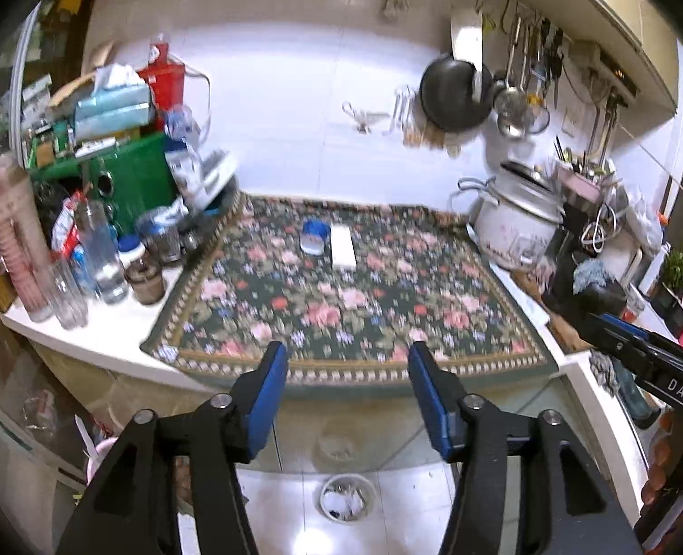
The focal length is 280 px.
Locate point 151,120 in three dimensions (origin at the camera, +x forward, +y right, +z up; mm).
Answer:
(454, -440, 361)

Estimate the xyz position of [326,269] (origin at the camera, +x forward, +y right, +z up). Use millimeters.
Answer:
(577, -30, 16)

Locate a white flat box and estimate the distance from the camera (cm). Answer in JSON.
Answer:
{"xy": [342, 249], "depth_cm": 61.9}

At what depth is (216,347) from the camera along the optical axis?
381 millimetres

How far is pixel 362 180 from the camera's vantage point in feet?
2.525

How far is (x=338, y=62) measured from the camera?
555 millimetres

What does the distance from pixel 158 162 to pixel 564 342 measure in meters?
1.004

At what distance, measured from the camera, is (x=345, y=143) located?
699 mm

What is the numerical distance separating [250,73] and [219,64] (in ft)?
0.319

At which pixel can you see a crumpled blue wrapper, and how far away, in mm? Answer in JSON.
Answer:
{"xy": [314, 240], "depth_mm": 593}

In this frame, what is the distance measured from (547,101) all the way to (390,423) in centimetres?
97.5

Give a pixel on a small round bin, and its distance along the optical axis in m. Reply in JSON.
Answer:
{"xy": [348, 499], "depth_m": 0.728}

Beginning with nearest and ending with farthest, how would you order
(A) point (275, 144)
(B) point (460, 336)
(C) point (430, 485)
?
(B) point (460, 336) < (A) point (275, 144) < (C) point (430, 485)

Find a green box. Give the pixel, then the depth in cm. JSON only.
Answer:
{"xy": [136, 181], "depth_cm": 44.2}

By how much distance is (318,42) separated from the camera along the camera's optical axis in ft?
1.688

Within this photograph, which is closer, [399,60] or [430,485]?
[399,60]

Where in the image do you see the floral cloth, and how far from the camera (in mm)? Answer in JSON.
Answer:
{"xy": [348, 303], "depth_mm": 506}

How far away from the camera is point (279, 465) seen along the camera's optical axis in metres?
0.722

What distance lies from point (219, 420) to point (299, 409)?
16.35 inches

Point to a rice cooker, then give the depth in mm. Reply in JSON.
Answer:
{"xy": [515, 222], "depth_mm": 620}

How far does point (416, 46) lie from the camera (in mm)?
522

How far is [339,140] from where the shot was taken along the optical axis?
0.693m

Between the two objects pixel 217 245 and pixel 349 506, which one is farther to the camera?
pixel 349 506
